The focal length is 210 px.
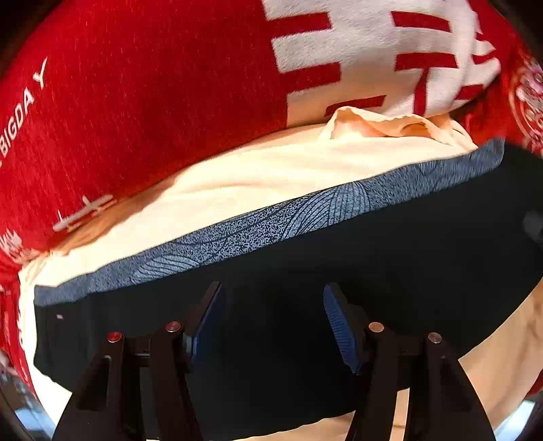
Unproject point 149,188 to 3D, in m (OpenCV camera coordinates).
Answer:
(-0.123, -0.043, 0.183)

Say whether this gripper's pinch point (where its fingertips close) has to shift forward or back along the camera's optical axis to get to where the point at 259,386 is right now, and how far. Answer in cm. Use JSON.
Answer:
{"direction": "back", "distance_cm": 2.5}

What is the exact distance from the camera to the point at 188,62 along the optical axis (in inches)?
3.89

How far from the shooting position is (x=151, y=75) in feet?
0.318

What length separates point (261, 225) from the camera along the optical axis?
154 millimetres

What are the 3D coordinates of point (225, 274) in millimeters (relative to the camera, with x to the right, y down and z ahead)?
(-34, 32, 149)

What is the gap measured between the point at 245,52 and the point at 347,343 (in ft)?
0.585

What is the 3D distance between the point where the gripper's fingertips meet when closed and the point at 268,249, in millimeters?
29

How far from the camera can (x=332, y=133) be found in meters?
0.163

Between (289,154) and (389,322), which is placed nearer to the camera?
(389,322)

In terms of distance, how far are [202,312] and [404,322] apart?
0.400 ft

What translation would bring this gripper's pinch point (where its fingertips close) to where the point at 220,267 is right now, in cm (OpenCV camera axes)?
(-3.8, -0.7, 2.2)

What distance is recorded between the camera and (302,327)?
0.121 metres

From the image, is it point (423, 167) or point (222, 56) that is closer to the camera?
point (222, 56)

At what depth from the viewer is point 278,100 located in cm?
14.7

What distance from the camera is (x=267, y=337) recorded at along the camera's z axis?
0.396ft

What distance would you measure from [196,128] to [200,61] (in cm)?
5.8

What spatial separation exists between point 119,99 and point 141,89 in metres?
0.020

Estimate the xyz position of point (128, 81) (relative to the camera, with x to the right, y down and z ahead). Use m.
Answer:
(-0.102, -0.107, 0.093)

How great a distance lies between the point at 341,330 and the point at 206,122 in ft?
0.558

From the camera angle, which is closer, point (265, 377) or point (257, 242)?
point (265, 377)

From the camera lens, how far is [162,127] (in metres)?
0.137

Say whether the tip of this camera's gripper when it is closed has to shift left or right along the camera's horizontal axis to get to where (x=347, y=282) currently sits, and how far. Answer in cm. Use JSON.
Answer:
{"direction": "right", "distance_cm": 5.0}

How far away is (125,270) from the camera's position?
163mm

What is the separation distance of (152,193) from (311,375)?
0.203 m
